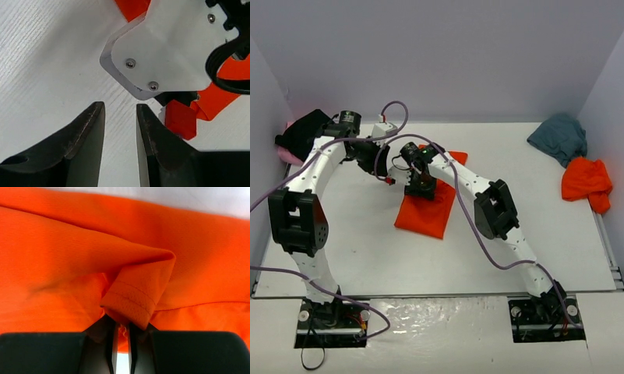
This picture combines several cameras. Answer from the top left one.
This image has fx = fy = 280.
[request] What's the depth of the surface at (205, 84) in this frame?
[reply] 155 millimetres
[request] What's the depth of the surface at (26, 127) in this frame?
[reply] 284 millimetres
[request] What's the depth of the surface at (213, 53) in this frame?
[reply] 154 millimetres
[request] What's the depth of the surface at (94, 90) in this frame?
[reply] 288 millimetres
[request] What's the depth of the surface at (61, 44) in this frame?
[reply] 269 millimetres
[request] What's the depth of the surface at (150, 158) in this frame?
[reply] 80 millimetres
